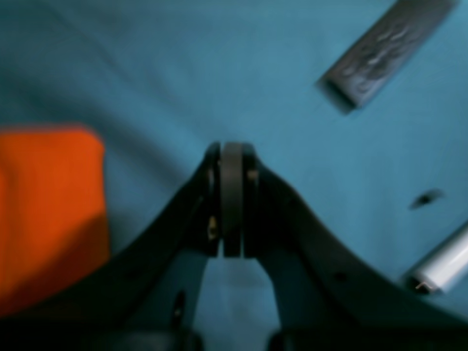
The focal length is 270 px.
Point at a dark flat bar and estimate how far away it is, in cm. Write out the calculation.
Position in the image: (383, 48)
Edge pixels: (373, 24), (409, 59)
Size in pixels = √((409 − 373)² + (59 − 24)²) = 50 px
Real size ≈ 4.3 cm
Depth = focal length × real size / size in pixels = 270 × 4.3 / 50 = 23.2 cm
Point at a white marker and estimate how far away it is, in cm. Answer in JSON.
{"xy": [466, 243], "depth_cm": 21.0}
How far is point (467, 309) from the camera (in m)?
0.211
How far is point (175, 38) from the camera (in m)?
0.213
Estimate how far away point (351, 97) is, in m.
0.217
